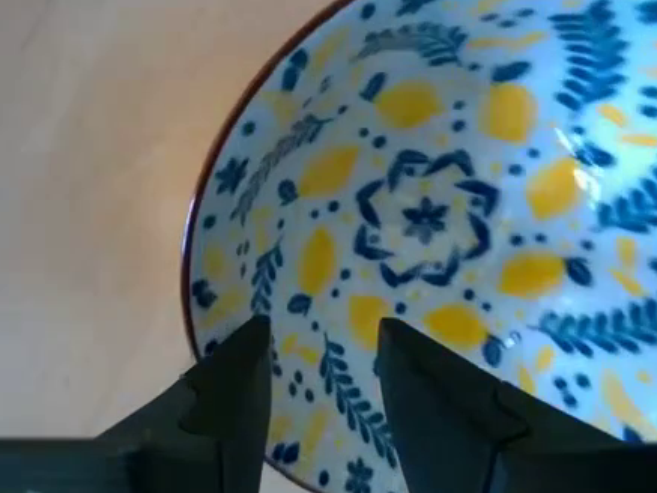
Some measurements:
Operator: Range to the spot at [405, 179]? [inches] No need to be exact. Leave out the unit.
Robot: 5
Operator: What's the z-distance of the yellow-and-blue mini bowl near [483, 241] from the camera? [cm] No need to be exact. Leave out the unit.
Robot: 15
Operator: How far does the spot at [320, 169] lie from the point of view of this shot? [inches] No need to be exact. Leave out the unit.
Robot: 5
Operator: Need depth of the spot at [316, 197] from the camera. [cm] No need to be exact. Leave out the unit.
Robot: 13
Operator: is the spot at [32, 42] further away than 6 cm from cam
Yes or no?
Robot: Yes.
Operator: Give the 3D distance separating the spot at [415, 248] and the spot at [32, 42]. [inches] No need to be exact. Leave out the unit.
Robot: 4
